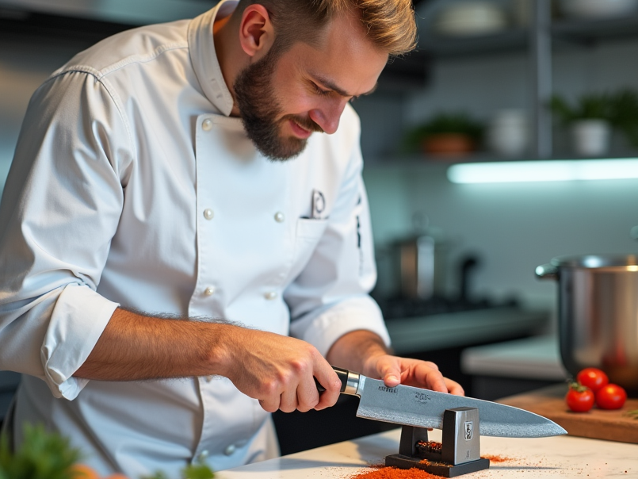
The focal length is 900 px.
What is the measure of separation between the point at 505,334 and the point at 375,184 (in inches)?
37.2

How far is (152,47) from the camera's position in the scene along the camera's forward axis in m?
1.56

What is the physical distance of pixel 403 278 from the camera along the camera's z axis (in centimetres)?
361

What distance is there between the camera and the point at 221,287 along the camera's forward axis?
155cm

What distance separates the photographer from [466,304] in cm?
329

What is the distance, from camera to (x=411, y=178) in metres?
3.88

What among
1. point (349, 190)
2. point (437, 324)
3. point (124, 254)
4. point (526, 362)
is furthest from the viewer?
point (437, 324)

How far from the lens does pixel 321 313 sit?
1.78m

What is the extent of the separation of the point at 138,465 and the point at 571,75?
2451 millimetres

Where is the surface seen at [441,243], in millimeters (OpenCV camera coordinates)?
(493, 14, 3606)

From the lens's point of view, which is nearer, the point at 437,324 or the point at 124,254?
the point at 124,254

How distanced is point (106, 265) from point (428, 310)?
177cm

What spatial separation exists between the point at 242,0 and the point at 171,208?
38 centimetres

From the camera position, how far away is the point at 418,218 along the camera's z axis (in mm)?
3839

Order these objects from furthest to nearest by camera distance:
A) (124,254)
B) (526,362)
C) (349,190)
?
(526,362) > (349,190) > (124,254)

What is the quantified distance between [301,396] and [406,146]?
8.05 ft

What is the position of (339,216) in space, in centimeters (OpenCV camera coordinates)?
(4, -5, 180)

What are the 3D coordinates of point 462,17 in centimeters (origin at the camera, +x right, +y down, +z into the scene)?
(54, -83, 335)

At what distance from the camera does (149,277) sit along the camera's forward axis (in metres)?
1.52

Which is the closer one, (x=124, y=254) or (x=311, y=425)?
(x=124, y=254)

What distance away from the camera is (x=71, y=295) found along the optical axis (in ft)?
4.30

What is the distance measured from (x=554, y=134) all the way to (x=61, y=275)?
8.10 feet

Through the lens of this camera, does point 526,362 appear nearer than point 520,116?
Yes
